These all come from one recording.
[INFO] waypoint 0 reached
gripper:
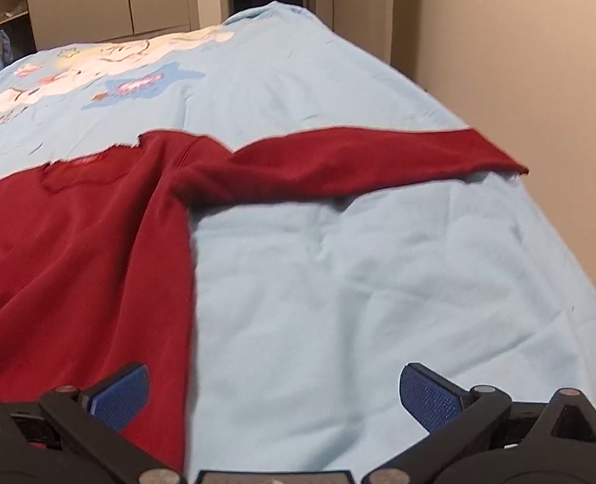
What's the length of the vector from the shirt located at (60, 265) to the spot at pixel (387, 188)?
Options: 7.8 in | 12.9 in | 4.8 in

12.9 in

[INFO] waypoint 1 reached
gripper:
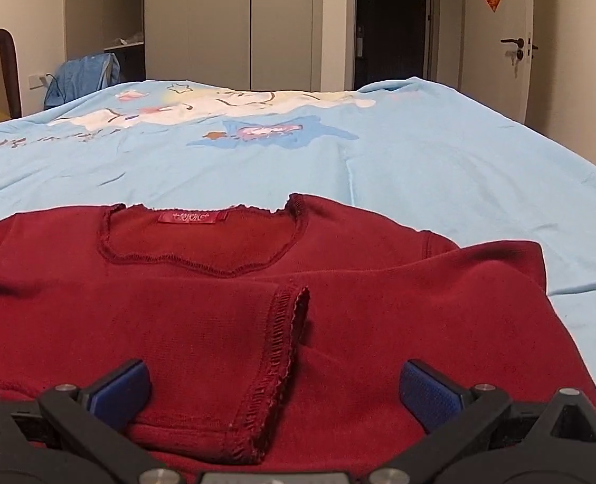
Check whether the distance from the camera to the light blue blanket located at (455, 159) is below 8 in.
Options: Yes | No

No

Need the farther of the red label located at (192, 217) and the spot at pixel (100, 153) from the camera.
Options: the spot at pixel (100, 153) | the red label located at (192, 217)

the spot at pixel (100, 153)

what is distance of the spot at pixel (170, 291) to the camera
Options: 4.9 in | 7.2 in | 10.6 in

7.2 in

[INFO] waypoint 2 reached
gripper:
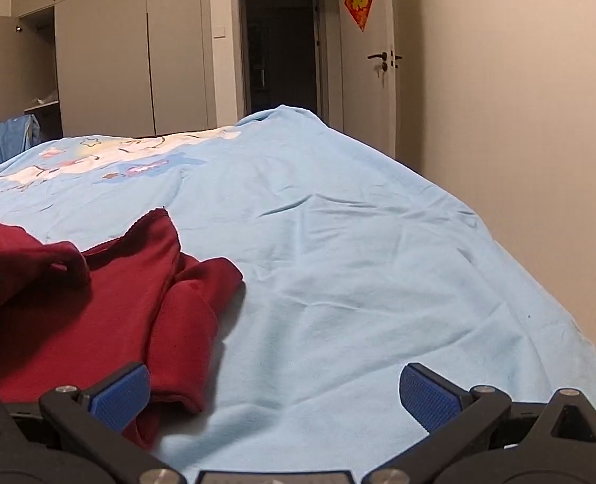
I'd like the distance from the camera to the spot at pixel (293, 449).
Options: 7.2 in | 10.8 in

7.2 in

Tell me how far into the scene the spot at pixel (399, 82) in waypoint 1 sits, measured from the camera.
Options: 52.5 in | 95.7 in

52.5 in

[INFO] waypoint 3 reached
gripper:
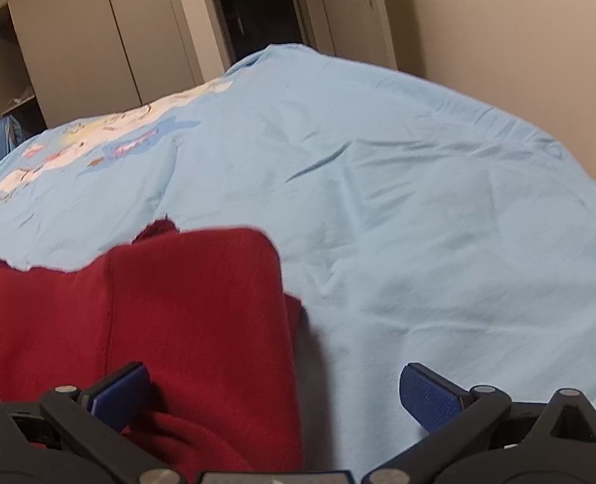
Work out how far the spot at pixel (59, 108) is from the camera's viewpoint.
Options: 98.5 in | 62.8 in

98.5 in

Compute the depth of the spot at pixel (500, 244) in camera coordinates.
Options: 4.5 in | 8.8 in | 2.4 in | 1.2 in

8.8 in

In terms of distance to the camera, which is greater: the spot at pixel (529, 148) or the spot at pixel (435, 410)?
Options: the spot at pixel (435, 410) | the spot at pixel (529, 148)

the spot at pixel (529, 148)

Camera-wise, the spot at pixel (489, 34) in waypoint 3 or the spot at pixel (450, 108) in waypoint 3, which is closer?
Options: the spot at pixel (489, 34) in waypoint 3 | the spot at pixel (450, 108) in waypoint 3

the spot at pixel (450, 108) in waypoint 3

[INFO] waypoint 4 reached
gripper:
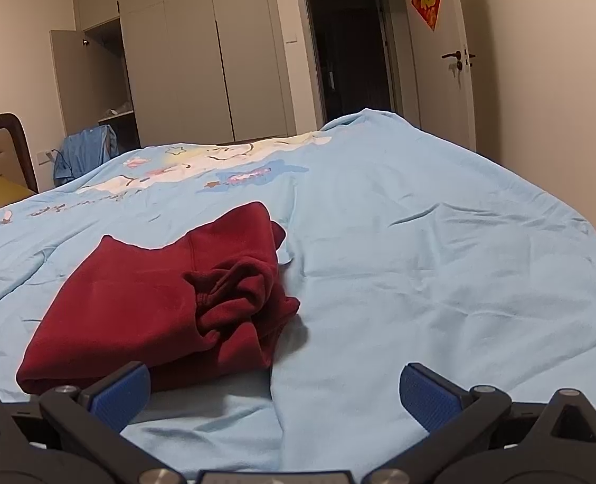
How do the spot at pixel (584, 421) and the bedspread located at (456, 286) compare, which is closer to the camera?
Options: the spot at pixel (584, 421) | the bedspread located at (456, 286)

the spot at pixel (584, 421)

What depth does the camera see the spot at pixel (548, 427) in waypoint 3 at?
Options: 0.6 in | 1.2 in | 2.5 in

2.5 in

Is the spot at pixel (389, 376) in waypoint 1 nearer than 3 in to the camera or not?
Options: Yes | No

No

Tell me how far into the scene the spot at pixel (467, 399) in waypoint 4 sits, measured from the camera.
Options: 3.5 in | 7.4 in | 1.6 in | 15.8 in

3.5 in

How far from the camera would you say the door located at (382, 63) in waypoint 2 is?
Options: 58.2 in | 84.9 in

84.9 in

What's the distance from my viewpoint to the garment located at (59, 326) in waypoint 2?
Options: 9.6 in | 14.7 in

9.6 in

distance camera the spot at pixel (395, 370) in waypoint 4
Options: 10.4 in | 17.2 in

10.4 in

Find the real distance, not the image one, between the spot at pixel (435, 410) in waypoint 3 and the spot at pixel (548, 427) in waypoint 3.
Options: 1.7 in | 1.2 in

1.7 in

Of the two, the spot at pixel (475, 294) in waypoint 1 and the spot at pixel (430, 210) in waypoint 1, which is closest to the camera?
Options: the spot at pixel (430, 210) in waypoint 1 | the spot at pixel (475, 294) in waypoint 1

the spot at pixel (475, 294) in waypoint 1

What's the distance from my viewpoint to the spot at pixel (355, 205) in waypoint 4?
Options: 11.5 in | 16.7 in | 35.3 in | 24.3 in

24.3 in

